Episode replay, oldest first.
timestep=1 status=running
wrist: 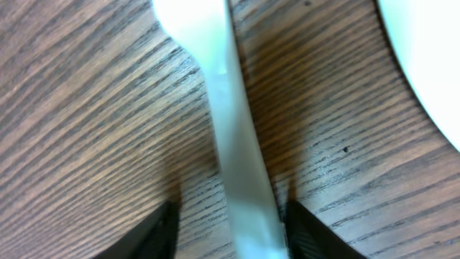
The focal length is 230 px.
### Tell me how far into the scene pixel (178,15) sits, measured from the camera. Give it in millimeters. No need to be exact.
Around 71 mm

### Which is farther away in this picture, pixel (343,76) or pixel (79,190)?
Pixel (79,190)

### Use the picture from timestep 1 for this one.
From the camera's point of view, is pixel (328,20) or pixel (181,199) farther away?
Pixel (181,199)

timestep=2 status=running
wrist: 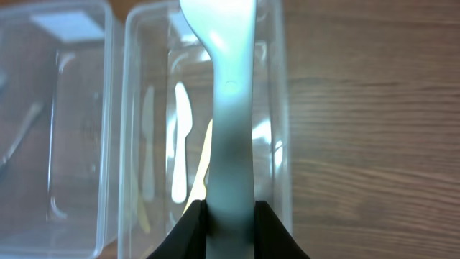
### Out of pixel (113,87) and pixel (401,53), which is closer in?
Pixel (401,53)

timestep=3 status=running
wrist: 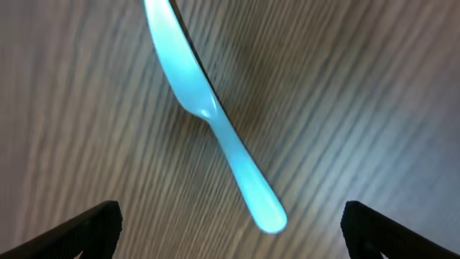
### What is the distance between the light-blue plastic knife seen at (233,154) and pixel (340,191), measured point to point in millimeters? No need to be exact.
Around 81 mm

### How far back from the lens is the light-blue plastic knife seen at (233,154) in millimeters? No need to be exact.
Around 160 mm

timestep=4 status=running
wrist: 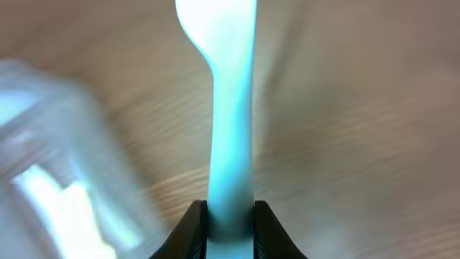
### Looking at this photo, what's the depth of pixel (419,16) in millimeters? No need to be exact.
Around 232 mm

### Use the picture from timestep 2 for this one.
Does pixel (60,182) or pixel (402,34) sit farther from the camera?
Pixel (60,182)

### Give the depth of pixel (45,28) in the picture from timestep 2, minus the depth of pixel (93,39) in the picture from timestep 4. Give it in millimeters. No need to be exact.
60 mm

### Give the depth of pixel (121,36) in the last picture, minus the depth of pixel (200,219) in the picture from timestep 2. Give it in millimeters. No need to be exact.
201 mm

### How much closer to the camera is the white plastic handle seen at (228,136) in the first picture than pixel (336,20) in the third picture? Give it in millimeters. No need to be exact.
51 mm

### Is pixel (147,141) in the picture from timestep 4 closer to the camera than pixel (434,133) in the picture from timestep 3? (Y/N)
N

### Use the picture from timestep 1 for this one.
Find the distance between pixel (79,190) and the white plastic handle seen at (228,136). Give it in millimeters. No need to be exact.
Around 71 mm

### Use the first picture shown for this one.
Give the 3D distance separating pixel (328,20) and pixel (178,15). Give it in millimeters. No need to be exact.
Around 46 mm

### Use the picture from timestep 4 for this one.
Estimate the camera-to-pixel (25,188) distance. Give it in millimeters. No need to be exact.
Around 323 mm

